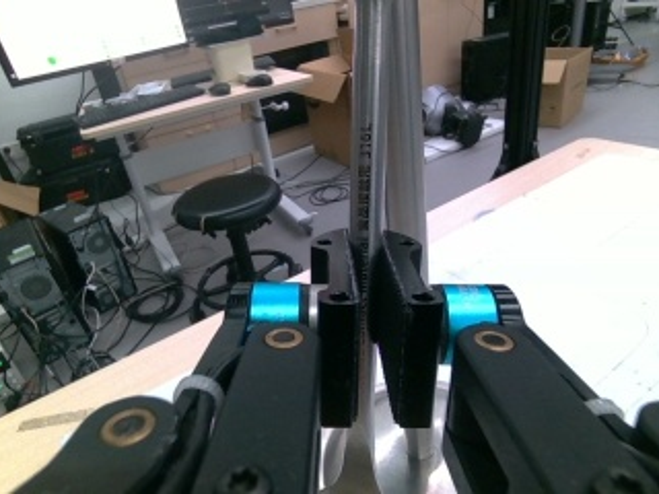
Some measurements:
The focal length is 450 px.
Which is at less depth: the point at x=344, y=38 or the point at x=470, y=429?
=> It looks like the point at x=470, y=429 is nearer.
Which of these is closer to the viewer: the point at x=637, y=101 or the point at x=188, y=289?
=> The point at x=188, y=289 is closest.
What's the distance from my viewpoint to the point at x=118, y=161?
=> The point at x=118, y=161 sits about 2.65 m away.
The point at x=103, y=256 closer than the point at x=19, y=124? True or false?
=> true
